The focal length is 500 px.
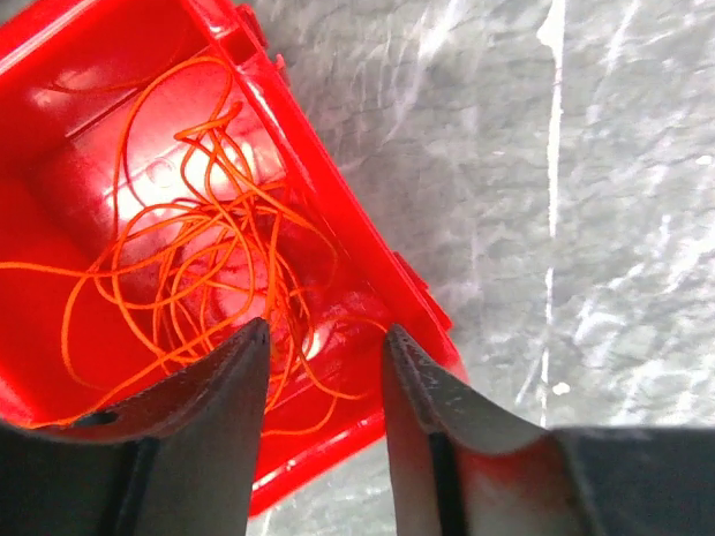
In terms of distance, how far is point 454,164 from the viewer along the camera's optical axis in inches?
8.41

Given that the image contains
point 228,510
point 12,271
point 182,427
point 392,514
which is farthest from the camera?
point 392,514

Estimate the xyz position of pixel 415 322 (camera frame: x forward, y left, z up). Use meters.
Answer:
(0.145, -0.017, -0.016)

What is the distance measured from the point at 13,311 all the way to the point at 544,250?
0.207m

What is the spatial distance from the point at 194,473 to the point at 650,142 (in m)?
0.227

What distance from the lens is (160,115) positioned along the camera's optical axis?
0.643 feet

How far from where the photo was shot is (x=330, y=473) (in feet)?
0.796

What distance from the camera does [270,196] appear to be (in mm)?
193

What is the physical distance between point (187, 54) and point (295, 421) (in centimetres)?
15.0

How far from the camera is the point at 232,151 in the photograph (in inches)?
7.95

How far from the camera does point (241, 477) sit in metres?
0.108

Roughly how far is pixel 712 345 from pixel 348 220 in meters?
0.213

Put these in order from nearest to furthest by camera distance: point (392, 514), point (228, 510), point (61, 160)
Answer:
point (228, 510), point (61, 160), point (392, 514)

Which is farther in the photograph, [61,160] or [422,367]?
[61,160]

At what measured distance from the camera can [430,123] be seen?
209 millimetres

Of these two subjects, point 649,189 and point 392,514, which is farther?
point 392,514

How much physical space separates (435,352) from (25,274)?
13.8 centimetres

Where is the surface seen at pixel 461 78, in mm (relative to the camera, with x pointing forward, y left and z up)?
(206, -43, 78)

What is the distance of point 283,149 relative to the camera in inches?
5.15

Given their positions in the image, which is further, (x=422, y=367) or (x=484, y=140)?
(x=484, y=140)

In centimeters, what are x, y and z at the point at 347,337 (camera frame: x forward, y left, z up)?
(22.2, 0.5, -3.1)

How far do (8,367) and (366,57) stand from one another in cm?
16.5

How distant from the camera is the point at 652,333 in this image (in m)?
0.241
